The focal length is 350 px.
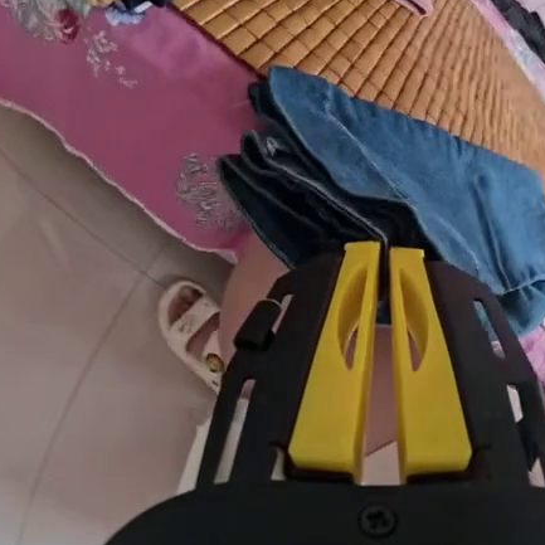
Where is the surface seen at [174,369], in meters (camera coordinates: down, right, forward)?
(0.220, -0.234, 0.820)

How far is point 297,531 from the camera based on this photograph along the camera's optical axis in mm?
50

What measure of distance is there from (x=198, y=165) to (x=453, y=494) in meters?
0.479

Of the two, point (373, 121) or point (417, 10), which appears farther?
point (417, 10)

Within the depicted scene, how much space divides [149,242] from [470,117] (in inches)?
30.00

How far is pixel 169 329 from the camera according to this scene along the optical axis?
0.799 m

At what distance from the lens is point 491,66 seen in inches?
28.01

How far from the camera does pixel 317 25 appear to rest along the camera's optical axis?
16.60 inches

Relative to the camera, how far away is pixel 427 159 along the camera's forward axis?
0.413 meters

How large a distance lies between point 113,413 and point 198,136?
0.620m

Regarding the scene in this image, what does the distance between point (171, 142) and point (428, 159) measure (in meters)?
0.343

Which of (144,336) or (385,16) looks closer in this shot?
(385,16)

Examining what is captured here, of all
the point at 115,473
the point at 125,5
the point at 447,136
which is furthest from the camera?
the point at 115,473

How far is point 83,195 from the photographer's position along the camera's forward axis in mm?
806

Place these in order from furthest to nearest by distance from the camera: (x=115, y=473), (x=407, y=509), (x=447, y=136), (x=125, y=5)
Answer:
(x=115, y=473), (x=447, y=136), (x=125, y=5), (x=407, y=509)

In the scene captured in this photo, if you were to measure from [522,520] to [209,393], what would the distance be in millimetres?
856

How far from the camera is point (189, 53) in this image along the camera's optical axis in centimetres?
35.1

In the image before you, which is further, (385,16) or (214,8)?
(385,16)

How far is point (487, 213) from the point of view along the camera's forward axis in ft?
1.452

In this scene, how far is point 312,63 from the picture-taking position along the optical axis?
15.69 inches

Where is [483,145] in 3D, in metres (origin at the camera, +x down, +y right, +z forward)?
(-0.244, 0.389, 0.558)

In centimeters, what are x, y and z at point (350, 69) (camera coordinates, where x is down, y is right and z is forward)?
(-27.8, 9.3, 43.2)

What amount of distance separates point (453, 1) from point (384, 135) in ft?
2.513
